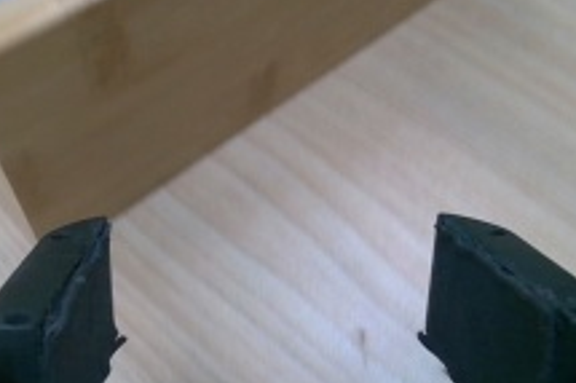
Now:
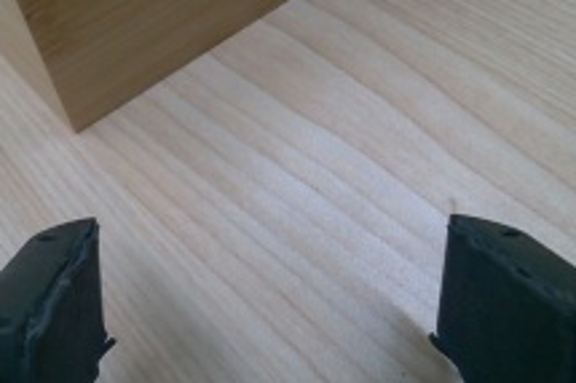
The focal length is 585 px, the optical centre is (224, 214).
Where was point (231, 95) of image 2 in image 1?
[184, 229]
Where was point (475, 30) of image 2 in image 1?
[386, 173]
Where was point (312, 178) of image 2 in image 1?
[250, 309]
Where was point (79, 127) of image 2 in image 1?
hidden
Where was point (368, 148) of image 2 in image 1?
[297, 282]
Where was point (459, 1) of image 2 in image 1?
[374, 145]
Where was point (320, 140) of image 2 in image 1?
[257, 274]
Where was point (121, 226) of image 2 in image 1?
hidden
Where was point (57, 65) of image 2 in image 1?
[38, 218]
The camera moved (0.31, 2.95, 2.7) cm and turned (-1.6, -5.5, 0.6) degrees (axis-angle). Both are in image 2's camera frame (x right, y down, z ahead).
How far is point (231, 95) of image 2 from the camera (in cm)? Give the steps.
Match in image 1: (184, 229)
Lens distortion: small
With the camera's turn undone = (184, 229) rotated by (1.6, 5.5, -0.6) degrees = (240, 213)
Parallax in y = 213 - 95 = 118 px
Pixels from centre = 213 - 214 = -1 px
Depth = (focal length * move down - pixels from centre * move ahead) / parallax = (585 * 2.95 - (-1) * 2.7) / 118 = (1725.75 - (-2.7)) / 118 = 1728.45 / 118 = 14.6 cm
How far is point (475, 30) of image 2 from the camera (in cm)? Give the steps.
Match in image 1: (386, 173)
Lens distortion: small
With the camera's turn undone = (386, 173) rotated by (1.6, 5.5, -0.6) degrees = (448, 153)
Parallax in y = 153 - 30 = 123 px
Pixels from centre = 153 - 214 = -61 px
Depth = (focal length * move down - pixels from centre * move ahead) / parallax = (585 * 2.95 - (-61) * 2.7) / 123 = (1725.75 - (-164.7)) / 123 = 1890.45 / 123 = 15.4 cm
